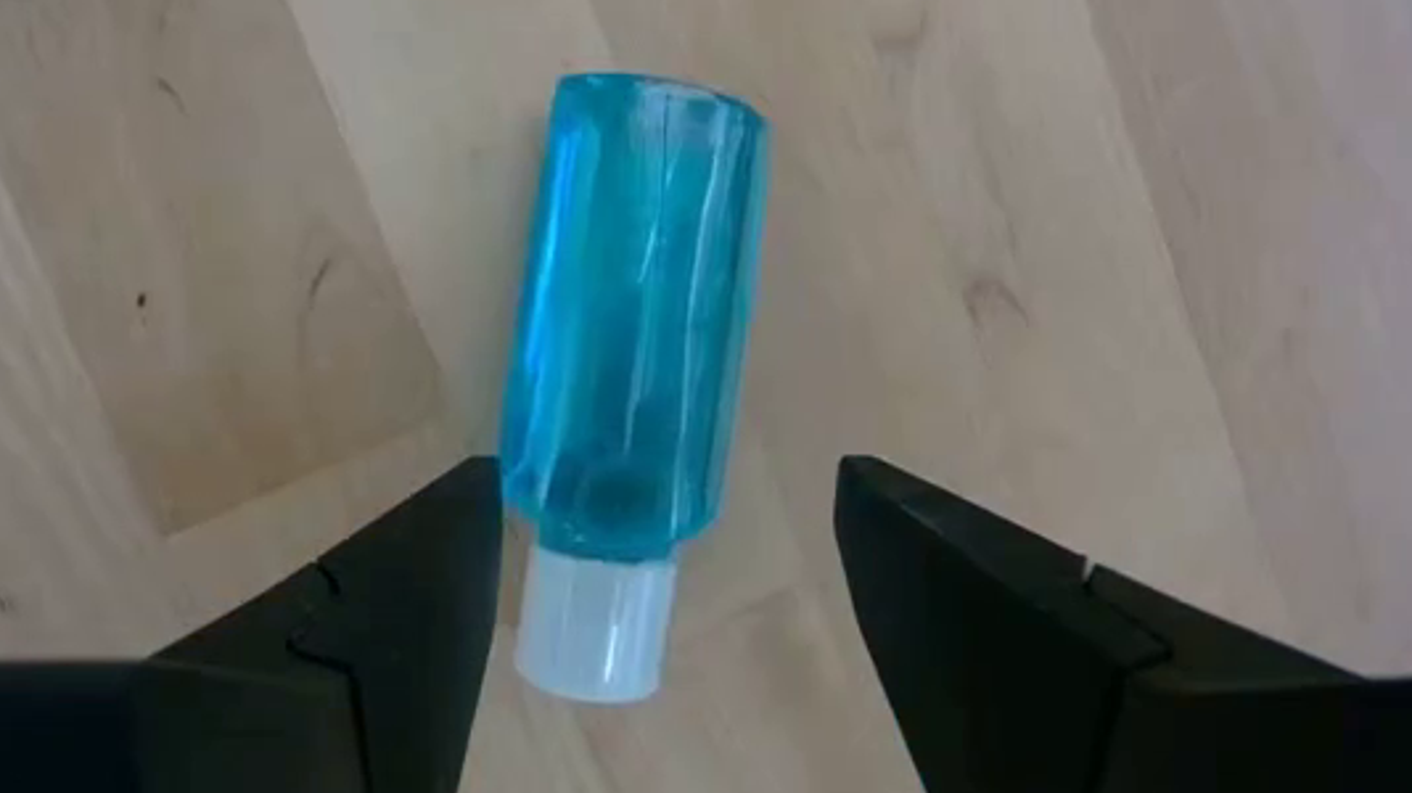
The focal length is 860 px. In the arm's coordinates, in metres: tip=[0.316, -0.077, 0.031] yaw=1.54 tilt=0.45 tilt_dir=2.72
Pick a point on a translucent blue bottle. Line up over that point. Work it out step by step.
Translucent blue bottle: at (633, 360)
Where the gripper would land: (650, 480)
Gap right in the picture ≈ -0.003 m
Gap up in the picture ≈ 0.017 m
Picture right, in the arm's axes = (cos(yaw), sin(yaw)) = (cos(1.54), sin(1.54)) = (0.031, 1.000)
Picture up, in the arm's axes = (-sin(yaw), cos(yaw)) = (-1.000, 0.031)
Move = gap right × picture right + gap up × picture up = -0.003 × (0.031, 1.000) + 0.017 × (-1.000, 0.031) = (-0.017, -0.002) m
Target = tip + move = (0.316, -0.077) + (-0.017, -0.002) = (0.299, -0.079) m
Distance to move = √((-0.017)² + (-0.002)²) = 0.017 m
Lined up already (within 0.02 m)? 0.017 < 0.02, so yes
